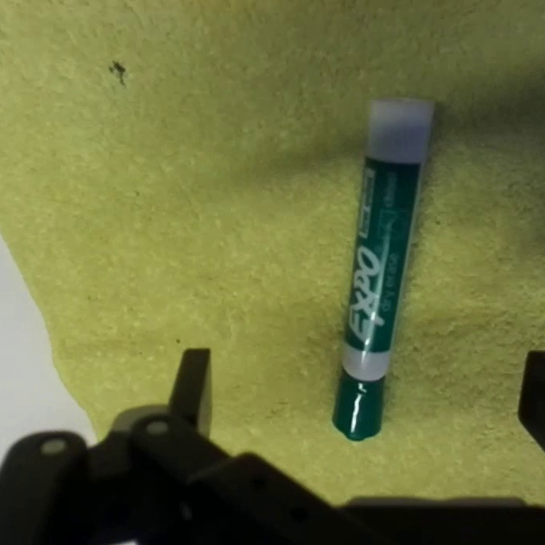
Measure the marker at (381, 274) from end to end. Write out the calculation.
Actual size ≈ 12.3 cm
Edges: (362, 439), (402, 99)
Apparent size = √((402 - 362)² + (439 - 99)²) = 342 px
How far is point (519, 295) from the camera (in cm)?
19.7
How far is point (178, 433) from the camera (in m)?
0.113
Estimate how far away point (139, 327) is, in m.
0.241
